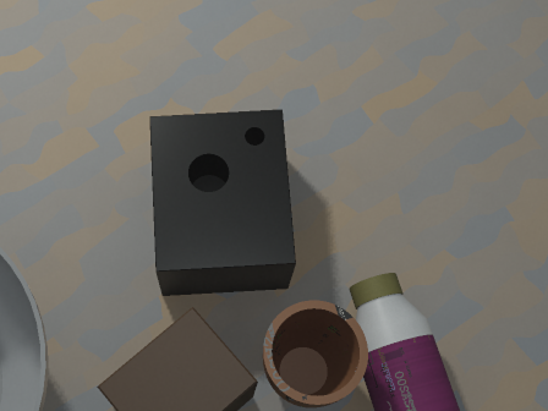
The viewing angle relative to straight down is 19 deg.
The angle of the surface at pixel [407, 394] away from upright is 72 deg.
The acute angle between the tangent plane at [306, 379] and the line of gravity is 90 deg.
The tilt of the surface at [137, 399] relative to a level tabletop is 0 deg.
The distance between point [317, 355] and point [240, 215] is 10 cm.
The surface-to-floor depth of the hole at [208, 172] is 4 cm.
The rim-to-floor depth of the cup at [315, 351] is 7 cm.
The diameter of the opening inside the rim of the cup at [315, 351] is 5 cm.
